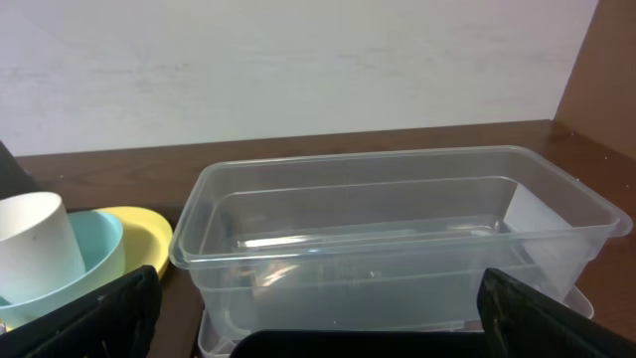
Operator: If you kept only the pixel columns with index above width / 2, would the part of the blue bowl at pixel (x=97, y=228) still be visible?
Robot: no
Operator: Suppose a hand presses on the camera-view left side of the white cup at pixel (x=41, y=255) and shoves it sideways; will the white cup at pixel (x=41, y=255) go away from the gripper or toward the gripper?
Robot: toward the gripper
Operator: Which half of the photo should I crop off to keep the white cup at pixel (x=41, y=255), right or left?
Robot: right
